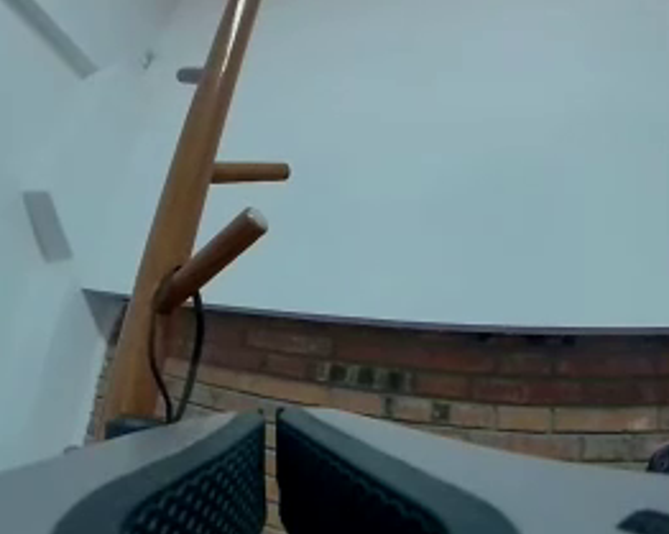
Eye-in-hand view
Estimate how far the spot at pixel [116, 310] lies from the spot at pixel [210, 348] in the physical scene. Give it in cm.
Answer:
~36.1 centimeters
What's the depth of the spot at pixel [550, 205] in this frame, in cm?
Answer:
I'd estimate 78.2 centimeters.
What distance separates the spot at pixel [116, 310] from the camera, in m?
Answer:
It's about 1.035 meters away.
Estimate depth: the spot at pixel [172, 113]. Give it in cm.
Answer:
Somewhere near 111.1 centimeters.
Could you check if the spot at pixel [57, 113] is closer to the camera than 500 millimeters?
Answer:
No.
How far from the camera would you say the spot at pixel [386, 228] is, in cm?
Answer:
Around 83.7 centimeters.
